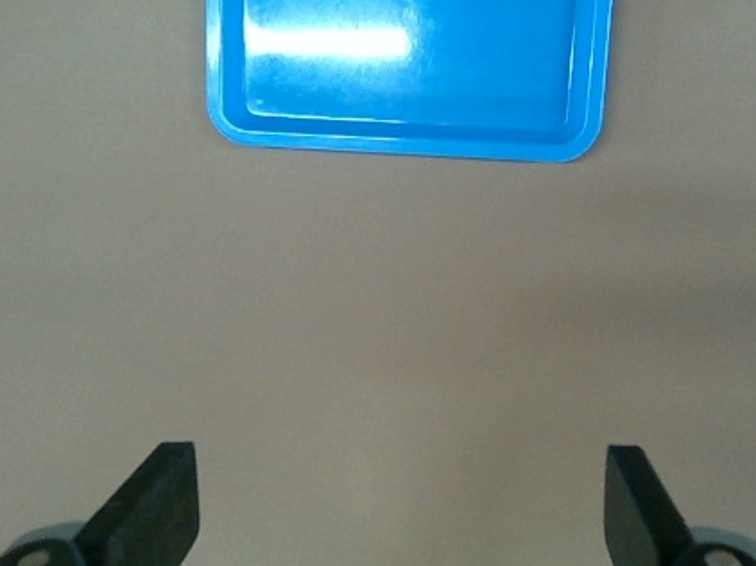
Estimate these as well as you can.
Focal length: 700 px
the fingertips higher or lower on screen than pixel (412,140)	lower
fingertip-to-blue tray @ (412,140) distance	0.443m
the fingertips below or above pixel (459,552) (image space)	above
